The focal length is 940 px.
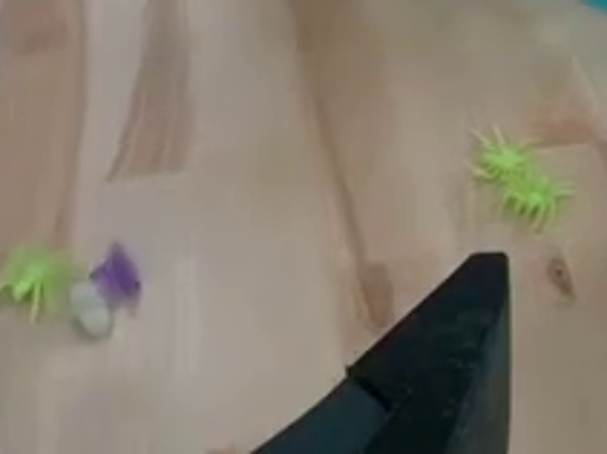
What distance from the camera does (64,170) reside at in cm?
39.9

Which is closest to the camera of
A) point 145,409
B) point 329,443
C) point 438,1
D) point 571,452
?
point 329,443

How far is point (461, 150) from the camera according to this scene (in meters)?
0.38

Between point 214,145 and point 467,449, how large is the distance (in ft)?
1.12

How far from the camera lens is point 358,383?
76 millimetres

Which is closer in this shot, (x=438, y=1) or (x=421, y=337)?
(x=421, y=337)

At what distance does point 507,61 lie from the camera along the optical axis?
0.42m

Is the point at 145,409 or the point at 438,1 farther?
the point at 438,1

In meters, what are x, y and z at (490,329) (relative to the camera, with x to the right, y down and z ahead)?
(0.017, 0.009, 0.083)

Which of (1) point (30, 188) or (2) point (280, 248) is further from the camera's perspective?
(1) point (30, 188)

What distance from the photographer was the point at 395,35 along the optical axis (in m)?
0.44

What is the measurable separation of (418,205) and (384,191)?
0.053 ft

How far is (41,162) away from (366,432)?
0.35 meters

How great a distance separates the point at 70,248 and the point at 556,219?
0.18 m

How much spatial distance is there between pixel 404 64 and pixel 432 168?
7.0 centimetres

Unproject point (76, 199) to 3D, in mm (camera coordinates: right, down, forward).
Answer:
(-83, -12, 386)

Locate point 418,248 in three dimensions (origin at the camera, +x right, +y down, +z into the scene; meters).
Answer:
(0.044, 0.008, 0.350)

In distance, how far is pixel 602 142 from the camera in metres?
0.38

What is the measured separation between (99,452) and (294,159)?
0.449 ft

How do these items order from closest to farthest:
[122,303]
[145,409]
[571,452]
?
1. [571,452]
2. [145,409]
3. [122,303]

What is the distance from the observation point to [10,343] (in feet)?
1.12

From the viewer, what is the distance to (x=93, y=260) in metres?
0.36

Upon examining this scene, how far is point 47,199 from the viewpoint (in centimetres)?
38.8
